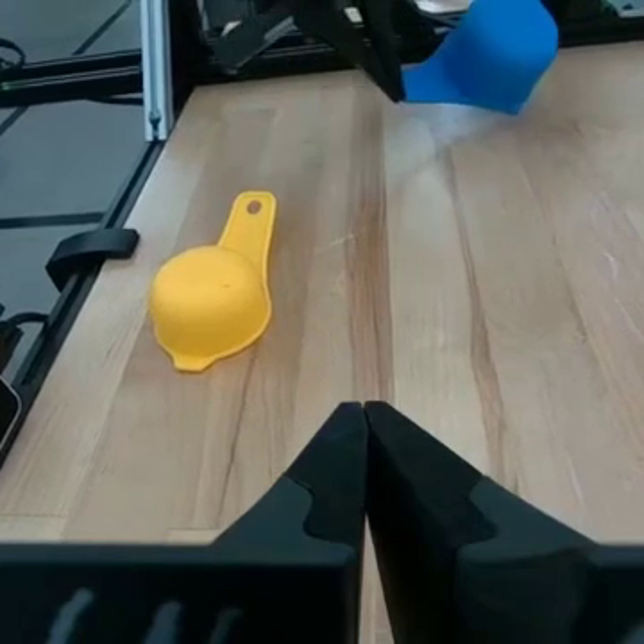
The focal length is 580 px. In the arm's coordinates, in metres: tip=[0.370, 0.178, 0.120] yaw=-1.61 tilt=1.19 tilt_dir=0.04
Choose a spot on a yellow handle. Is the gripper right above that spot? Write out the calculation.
Yellow handle: at (258, 220)
Going straight down, the gripper lands: below the image
Error right in the image ≈ -0.060 m
Error up in the image ≈ 0.243 m
Image right, in the arm's axes = (cos(yaw), sin(yaw)) = (cos(-1.61), sin(-1.61)) = (-0.039, -0.999)
Image up, in the arm's axes = (-sin(yaw), cos(yaw)) = (0.999, -0.039)
Move = error right * image right + error up * image up = -0.060 * (-0.039, -0.999) + 0.243 * (0.999, -0.039) = (0.245, 0.050) m
Goal = tip + move = (0.370, 0.178) + (0.245, 0.050) = (0.615, 0.228) m
Length of the move = sqrt(0.245^2 + 0.050^2) = 0.250 m
Lined up (within 0.02 m)? 0.250 >= 0.02, so no
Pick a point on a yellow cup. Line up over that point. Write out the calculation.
Yellow cup: at (211, 305)
Going straight down, the gripper lands: below the image
Error right in the image ≈ -0.074 m
Error up in the image ≈ 0.149 m
Image right, in the arm's axes = (cos(yaw), sin(yaw)) = (cos(-1.61), sin(-1.61)) = (-0.039, -0.999)
Image up, in the arm's axes = (-sin(yaw), cos(yaw)) = (0.999, -0.039)
Move = error right * image right + error up * image up = -0.074 * (-0.039, -0.999) + 0.149 * (0.999, -0.039) = (0.152, 0.068) m
Goal = tip + move = (0.370, 0.178) + (0.152, 0.068) = (0.522, 0.246) m
Length of the move = sqrt(0.152^2 + 0.068^2) = 0.167 m
Already lined up (within 0.02 m)? 0.167 >= 0.02, so no
